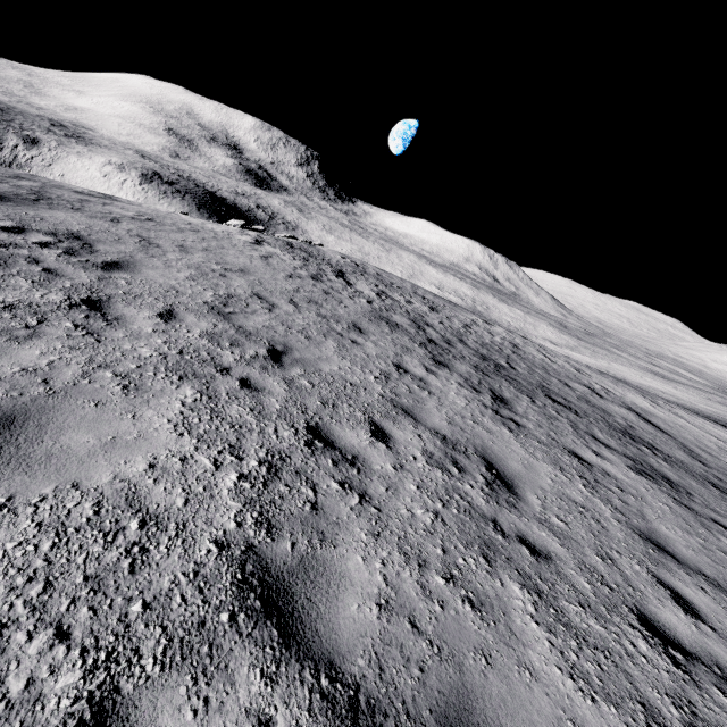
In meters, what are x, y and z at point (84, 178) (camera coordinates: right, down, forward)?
(-53.70, -35.55, 70.00)

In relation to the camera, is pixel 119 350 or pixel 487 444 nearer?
pixel 119 350

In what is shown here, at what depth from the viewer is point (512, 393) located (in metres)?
10.1

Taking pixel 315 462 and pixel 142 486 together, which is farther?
pixel 315 462

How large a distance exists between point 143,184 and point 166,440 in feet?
301

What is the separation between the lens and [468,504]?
448 centimetres

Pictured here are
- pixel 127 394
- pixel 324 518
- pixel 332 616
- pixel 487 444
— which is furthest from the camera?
pixel 487 444

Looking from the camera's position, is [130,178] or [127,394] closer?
[127,394]

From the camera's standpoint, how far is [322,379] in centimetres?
620

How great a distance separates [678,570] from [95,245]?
12.0m

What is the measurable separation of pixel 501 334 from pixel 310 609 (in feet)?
66.8

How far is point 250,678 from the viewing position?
2.05 meters

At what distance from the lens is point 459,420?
6.84 meters

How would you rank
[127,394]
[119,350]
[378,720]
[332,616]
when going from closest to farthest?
[378,720]
[332,616]
[127,394]
[119,350]

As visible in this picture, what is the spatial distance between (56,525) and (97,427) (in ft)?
3.69

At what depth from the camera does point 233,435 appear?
3961 mm

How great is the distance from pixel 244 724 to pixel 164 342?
4.68 metres

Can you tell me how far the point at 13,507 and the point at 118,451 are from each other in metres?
0.80

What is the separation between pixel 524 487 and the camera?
543cm

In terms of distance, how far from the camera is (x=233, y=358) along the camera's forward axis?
5.69m

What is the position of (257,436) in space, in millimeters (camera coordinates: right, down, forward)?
(-1197, 826, 4098)

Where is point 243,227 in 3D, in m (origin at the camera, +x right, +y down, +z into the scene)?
(-8.39, -9.50, 25.44)

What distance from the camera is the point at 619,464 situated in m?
8.06
